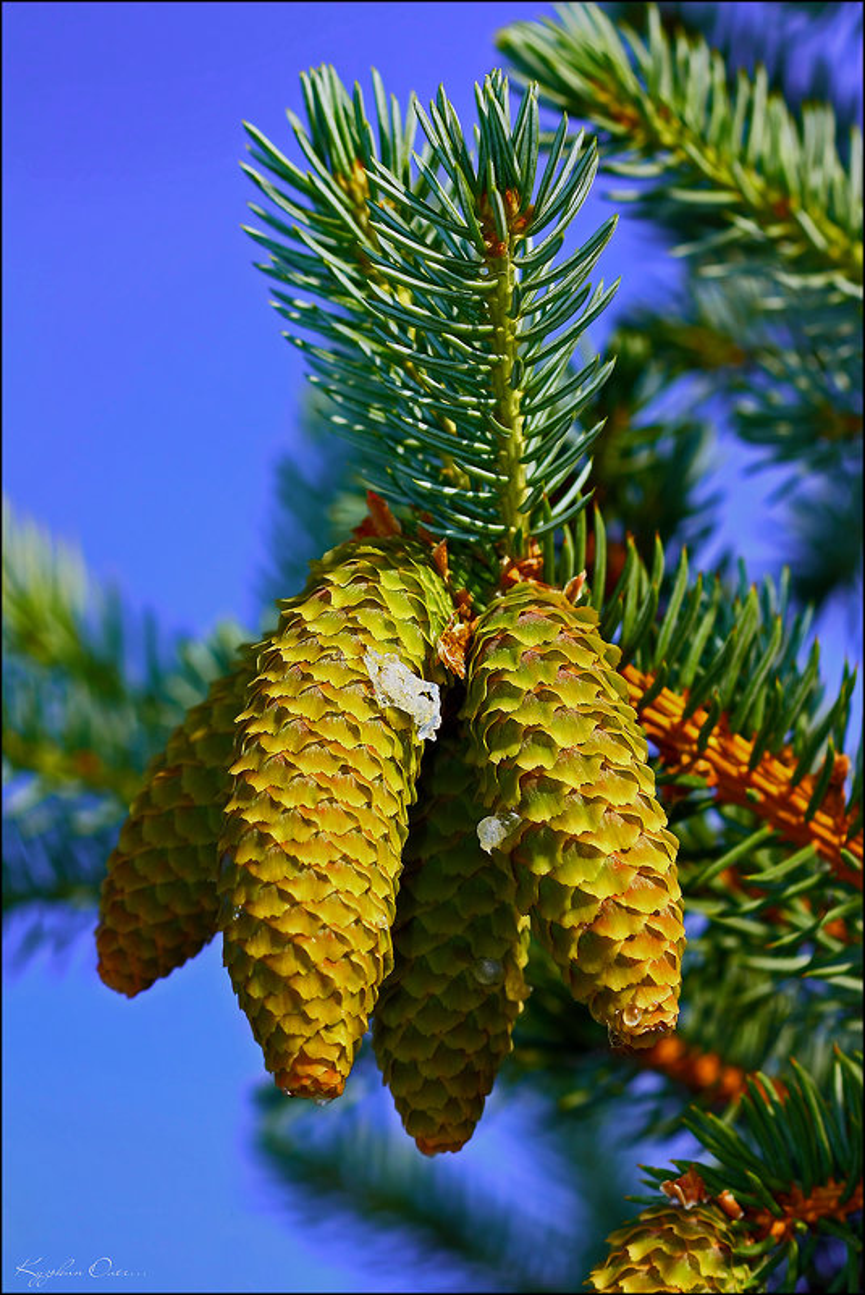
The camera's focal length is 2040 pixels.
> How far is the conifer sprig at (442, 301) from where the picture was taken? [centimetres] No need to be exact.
about 34 centimetres
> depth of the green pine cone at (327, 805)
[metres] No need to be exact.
about 0.29 metres
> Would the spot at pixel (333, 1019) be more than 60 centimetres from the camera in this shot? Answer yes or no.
no
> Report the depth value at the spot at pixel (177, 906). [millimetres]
about 328 millimetres
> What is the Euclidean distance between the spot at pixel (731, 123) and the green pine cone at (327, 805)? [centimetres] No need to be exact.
about 27 centimetres
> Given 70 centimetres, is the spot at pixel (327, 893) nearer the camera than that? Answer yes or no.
yes
